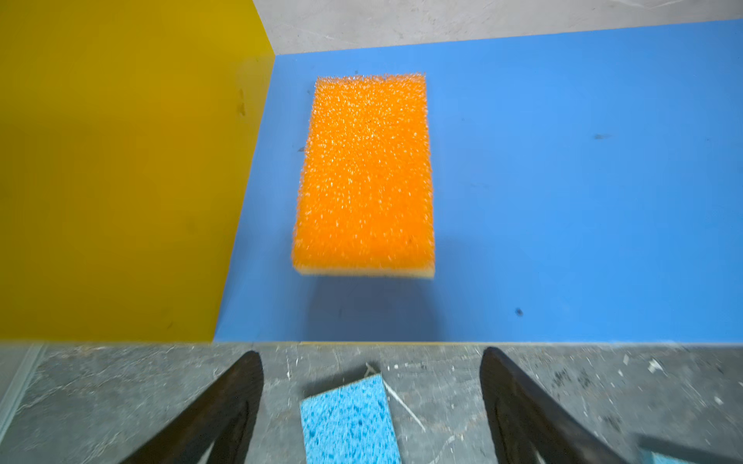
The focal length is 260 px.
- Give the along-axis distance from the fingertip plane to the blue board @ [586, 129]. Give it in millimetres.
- 103 mm.
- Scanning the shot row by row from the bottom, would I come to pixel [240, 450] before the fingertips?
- Yes.
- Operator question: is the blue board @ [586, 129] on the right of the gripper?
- Yes.
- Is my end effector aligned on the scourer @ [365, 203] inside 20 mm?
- No.
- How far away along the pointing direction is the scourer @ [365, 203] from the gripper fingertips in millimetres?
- 63 mm.
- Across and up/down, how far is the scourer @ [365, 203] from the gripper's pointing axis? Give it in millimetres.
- 1 mm to the left and 35 mm up.
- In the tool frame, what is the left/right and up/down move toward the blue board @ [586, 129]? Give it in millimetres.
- 135 mm to the right and 63 mm up.
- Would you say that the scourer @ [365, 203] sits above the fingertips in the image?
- Yes.
